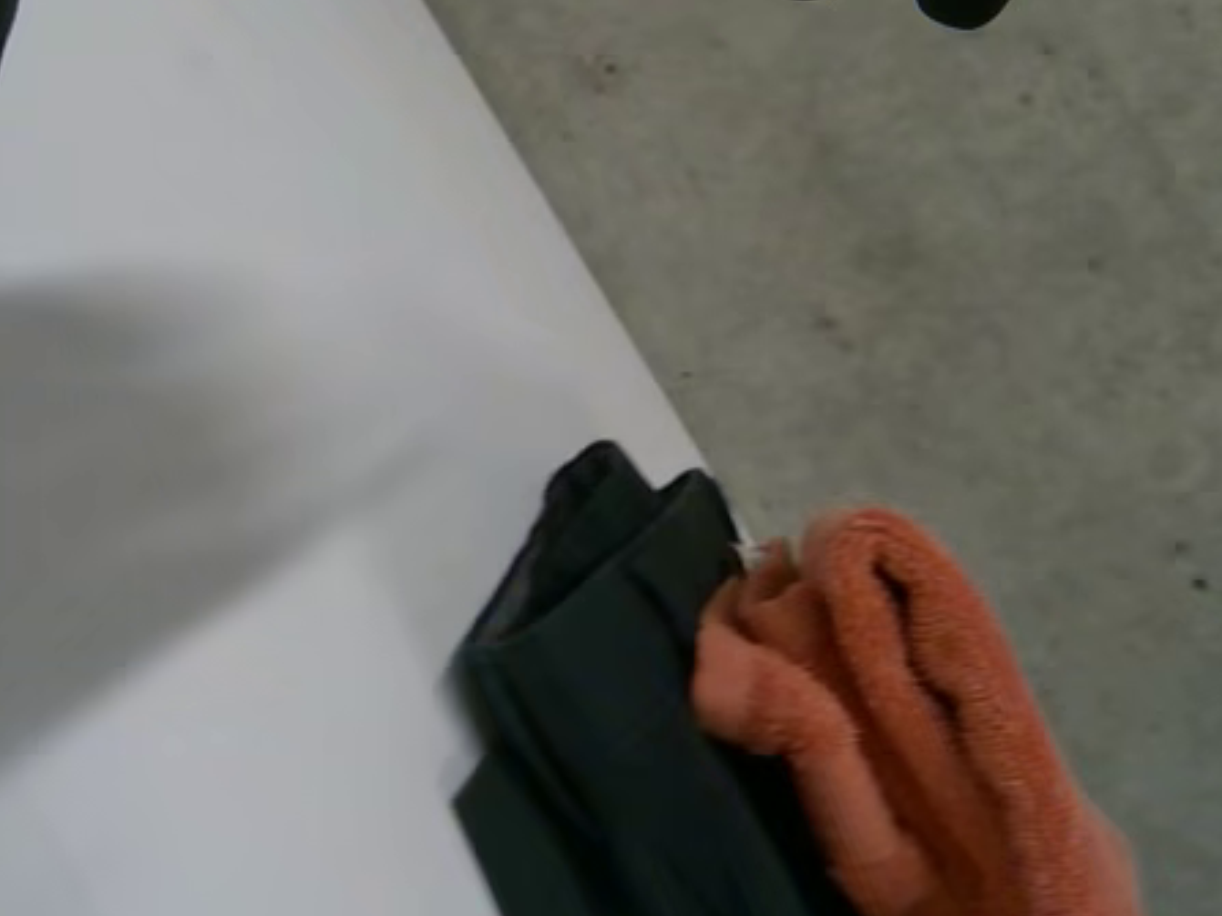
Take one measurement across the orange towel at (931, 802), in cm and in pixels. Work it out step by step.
Actual size ≈ 6.3 cm
Opposite edges: (830, 865), (1046, 731)
Apparent size = √((1046 - 830)² + (865 - 731)²) = 254 px
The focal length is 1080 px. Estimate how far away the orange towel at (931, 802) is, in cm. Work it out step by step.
Depth = focal length × actual size / apparent size = 1080 × 6.3 / 254 = 26.8 cm
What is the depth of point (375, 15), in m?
0.577
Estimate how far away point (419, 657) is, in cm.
29.3
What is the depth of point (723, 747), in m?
0.277
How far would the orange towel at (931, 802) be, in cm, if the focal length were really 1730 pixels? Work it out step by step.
Depth = focal length × actual size / apparent size = 1730 × 6.3 / 254 = 42.9 cm
